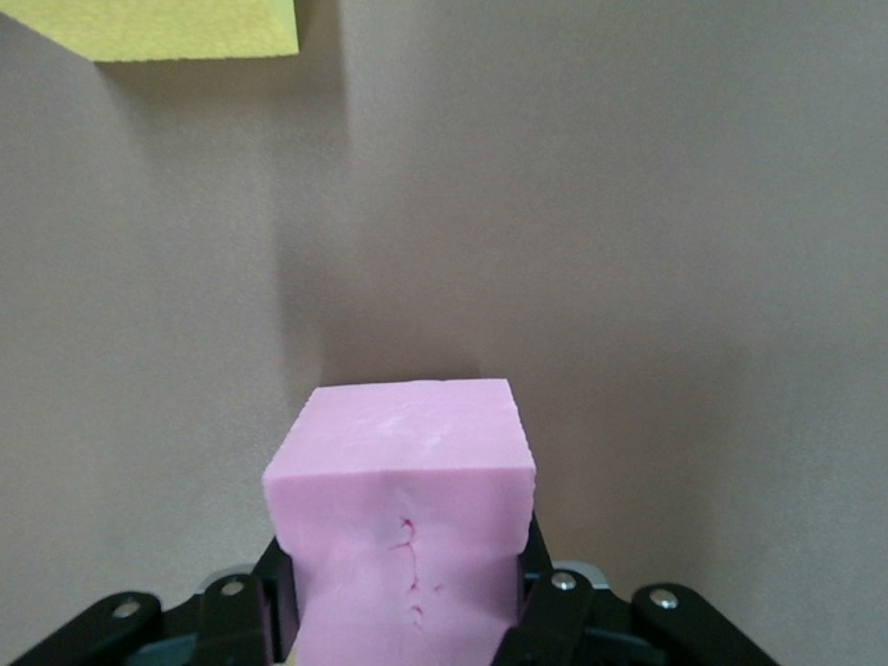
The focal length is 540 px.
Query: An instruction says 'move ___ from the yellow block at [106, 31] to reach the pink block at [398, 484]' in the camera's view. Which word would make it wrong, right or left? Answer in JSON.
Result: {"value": "left"}
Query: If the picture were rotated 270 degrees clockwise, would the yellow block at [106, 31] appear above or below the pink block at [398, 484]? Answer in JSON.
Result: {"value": "below"}
